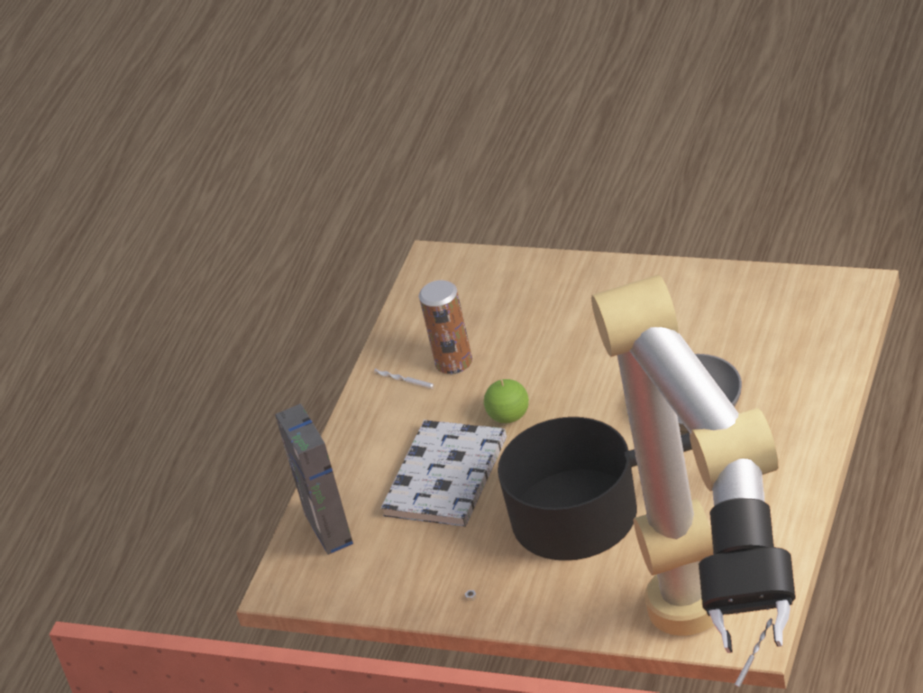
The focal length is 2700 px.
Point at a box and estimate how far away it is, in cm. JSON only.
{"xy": [314, 478], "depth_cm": 343.6}
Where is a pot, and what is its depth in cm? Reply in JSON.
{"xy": [570, 487], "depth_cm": 353.1}
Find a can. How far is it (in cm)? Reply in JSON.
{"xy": [445, 327], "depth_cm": 368.5}
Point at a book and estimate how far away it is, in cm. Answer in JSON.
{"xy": [444, 473], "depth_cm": 357.7}
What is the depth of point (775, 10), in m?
5.44
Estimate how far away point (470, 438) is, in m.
3.62
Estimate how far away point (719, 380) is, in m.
3.62
